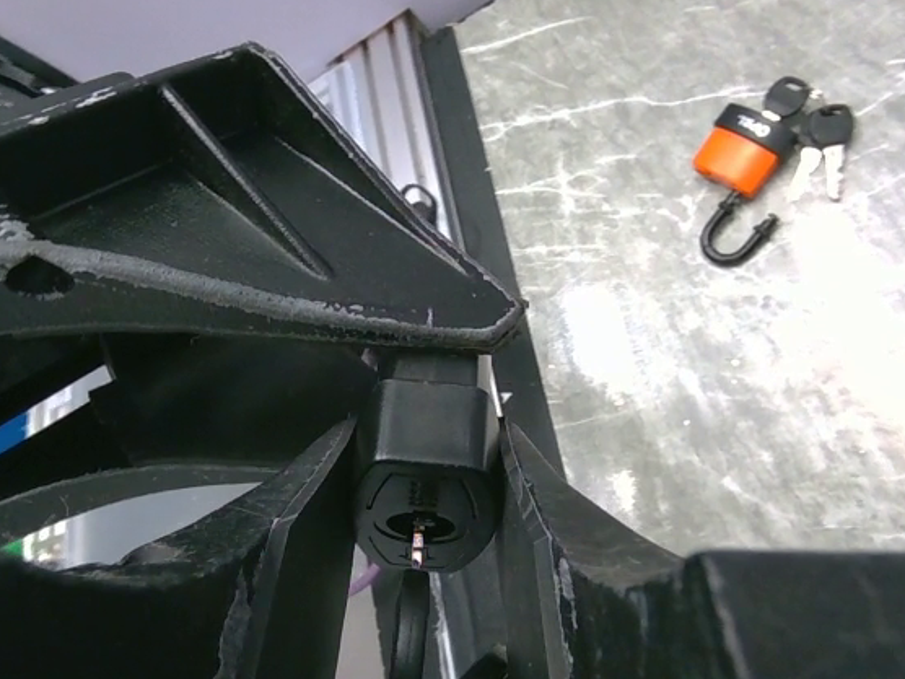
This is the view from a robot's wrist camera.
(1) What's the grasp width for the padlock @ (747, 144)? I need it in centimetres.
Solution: 4.2 centimetres
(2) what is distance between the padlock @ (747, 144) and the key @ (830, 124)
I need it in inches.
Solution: 1.8 inches
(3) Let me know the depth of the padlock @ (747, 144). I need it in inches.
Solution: 14.7 inches
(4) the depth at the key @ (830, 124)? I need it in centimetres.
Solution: 36.3 centimetres
